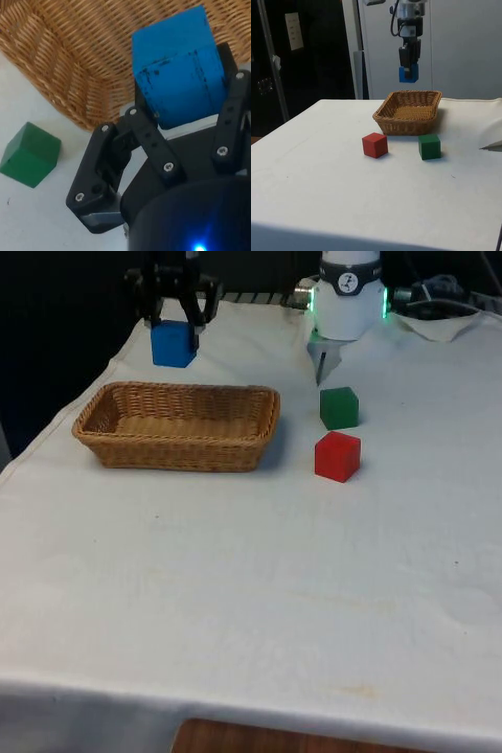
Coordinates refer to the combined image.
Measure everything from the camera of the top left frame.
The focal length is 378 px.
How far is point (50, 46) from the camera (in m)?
0.38
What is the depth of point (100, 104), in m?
0.42
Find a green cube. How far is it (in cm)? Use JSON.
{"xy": [30, 155], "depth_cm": 43.9}
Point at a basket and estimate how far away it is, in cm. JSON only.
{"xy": [90, 34], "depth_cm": 38.7}
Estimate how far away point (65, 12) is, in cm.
37.3
